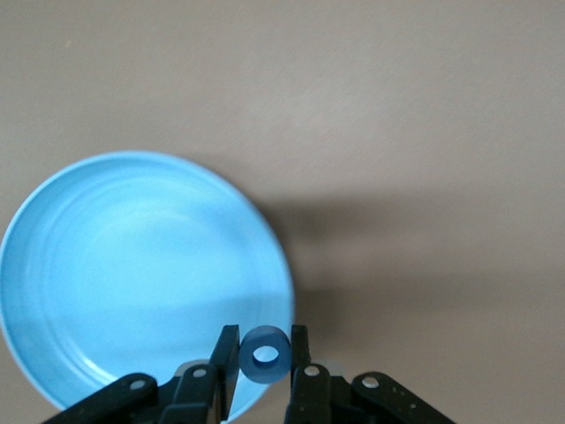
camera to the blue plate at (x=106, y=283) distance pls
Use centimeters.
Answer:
24.3
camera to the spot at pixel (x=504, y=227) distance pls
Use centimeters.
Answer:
22.4
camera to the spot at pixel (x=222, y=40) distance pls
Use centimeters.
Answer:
21.9
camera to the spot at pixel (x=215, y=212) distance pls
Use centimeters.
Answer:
22.3
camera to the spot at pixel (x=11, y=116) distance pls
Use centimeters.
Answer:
23.6
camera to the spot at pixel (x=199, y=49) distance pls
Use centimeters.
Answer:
22.1
